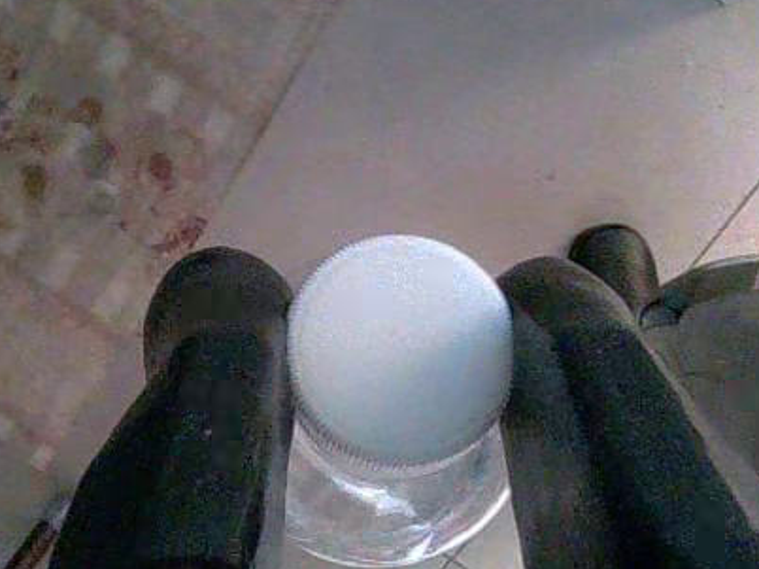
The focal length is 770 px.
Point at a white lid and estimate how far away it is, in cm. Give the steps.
Pixel: (401, 326)
Edges: (400, 237), (400, 464)
Size in pixels = 464 − 237 = 227 px
Physical size ≈ 2.6 cm
Depth = focal length × physical size / size in pixels = 770 × 2.6 / 227 = 8.8 cm
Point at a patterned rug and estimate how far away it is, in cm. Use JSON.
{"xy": [57, 8], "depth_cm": 66.0}
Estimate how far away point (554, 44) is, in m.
0.605
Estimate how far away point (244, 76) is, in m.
0.645
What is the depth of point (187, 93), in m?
0.654
